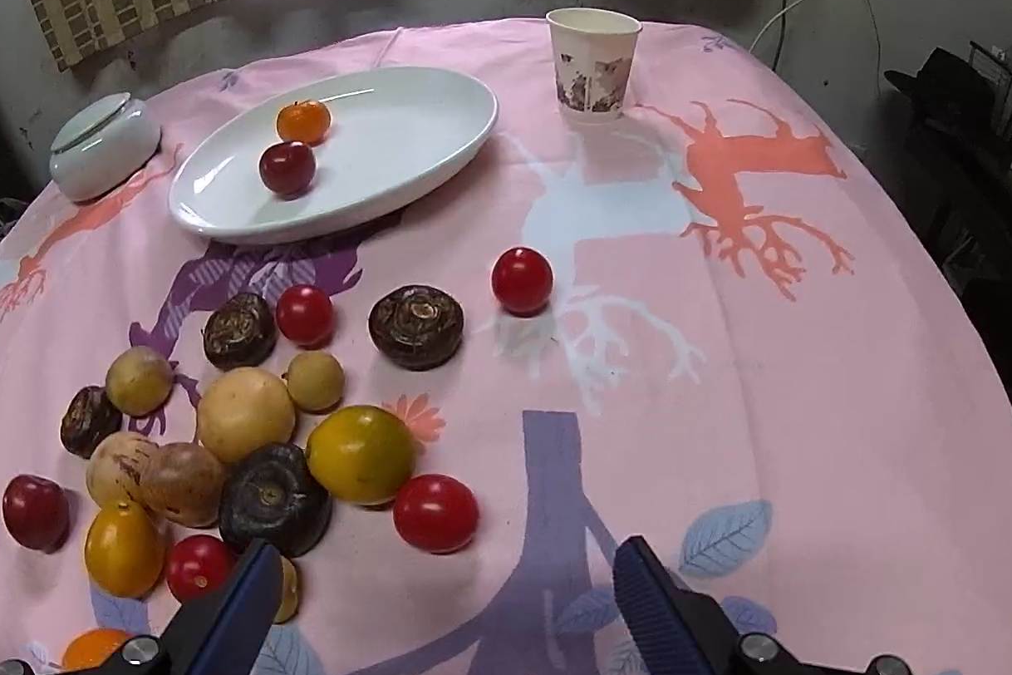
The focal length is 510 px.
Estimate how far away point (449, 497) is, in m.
0.181
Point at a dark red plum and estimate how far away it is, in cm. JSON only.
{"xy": [285, 168], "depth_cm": 30.7}
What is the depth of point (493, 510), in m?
0.198
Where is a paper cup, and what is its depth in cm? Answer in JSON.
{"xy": [593, 62], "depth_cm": 29.8}
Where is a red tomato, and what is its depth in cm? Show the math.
Location: (434, 513)
Edges: (394, 497), (477, 530)
Apparent span = √((477 − 394)² + (530 − 497)²) = 89 px
True span ≈ 3.2 cm
Distance from the camera = focal length × true span ÷ apparent span = 510 × 3.2 ÷ 89 = 18.3 cm
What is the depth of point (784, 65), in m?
0.765
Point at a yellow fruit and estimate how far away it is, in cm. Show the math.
Location: (361, 455)
Edges: (322, 423), (404, 484)
Apparent span = √((404 − 322)² + (484 − 423)²) = 102 px
True span ≈ 3.9 cm
Distance from the camera = focal length × true span ÷ apparent span = 510 × 3.9 ÷ 102 = 19.5 cm
